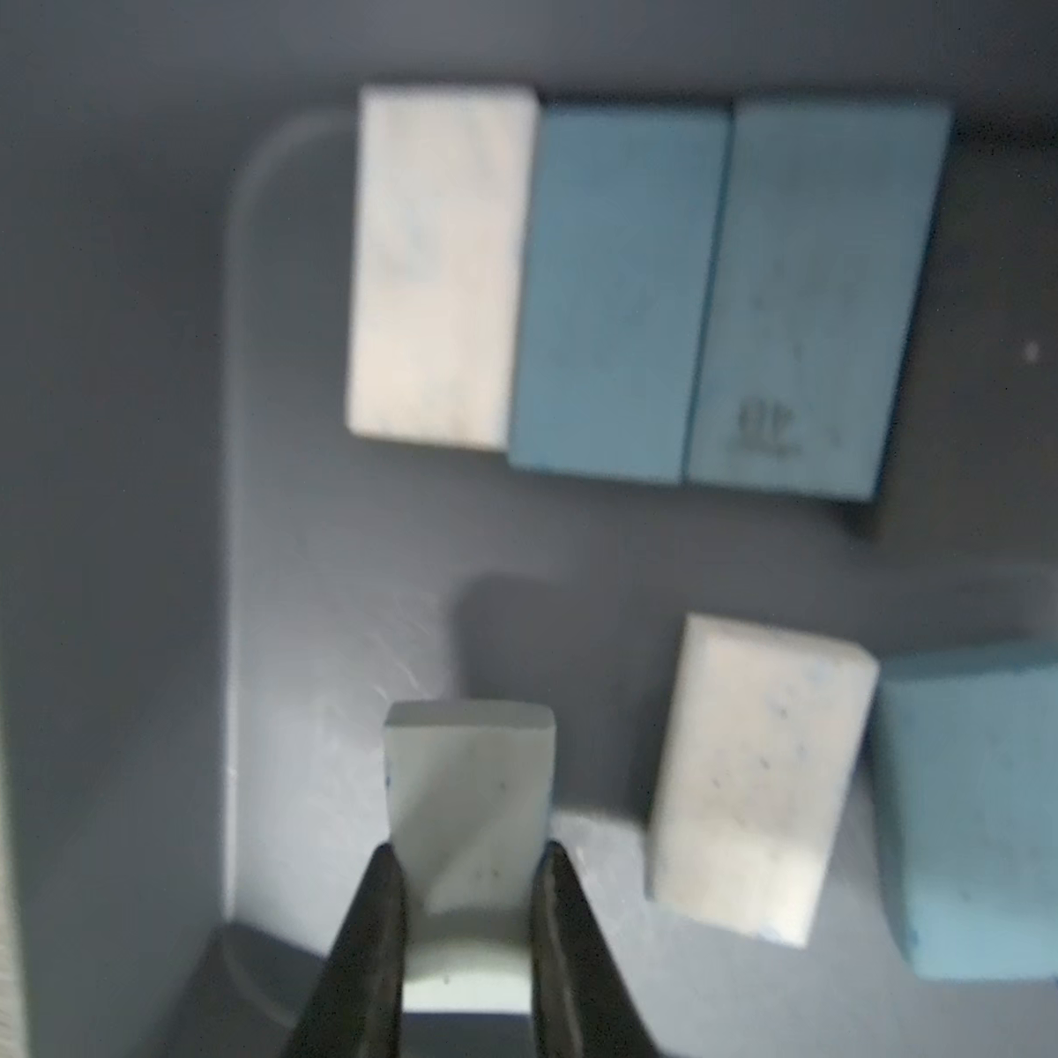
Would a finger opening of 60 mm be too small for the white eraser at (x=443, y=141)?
No
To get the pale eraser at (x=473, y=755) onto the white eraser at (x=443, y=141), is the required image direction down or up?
Up
